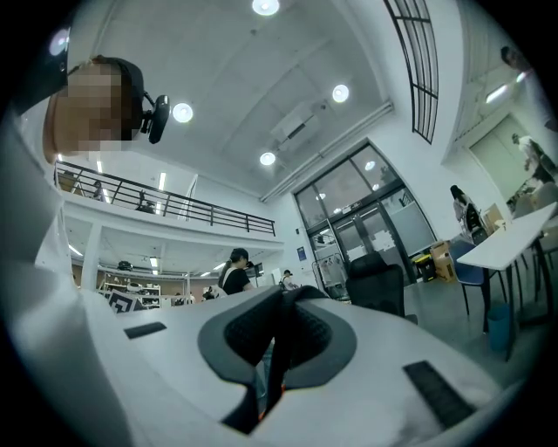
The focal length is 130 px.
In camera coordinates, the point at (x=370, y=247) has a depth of 3.34 m.
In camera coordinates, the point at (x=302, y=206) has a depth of 5.44 m.
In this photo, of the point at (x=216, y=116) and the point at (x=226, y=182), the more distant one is the point at (x=226, y=182).
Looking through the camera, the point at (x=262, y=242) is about 4.62 m away.
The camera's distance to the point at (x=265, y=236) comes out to 4.79 m.
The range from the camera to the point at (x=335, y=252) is 4.06 m.
